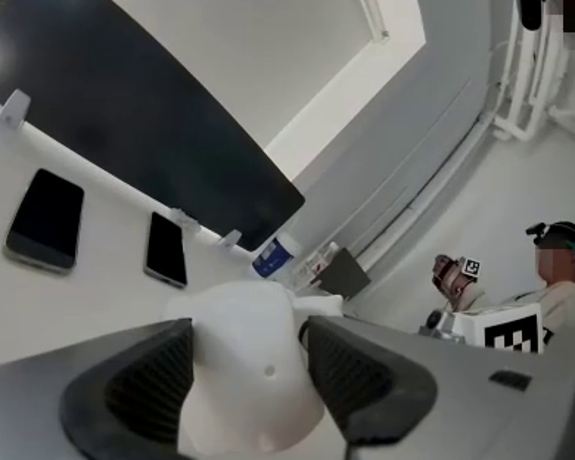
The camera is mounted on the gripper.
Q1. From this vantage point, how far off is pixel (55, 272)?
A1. Roughly 0.152 m.

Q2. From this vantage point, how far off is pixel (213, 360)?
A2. Roughly 0.086 m.

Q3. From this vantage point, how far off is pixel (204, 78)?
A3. Roughly 0.531 m.

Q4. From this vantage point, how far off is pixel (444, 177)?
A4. Roughly 1.531 m.

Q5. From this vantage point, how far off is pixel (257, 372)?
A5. Roughly 0.085 m.

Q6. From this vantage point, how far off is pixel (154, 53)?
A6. Roughly 0.249 m.

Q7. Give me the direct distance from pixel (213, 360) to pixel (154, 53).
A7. Roughly 0.412 m.

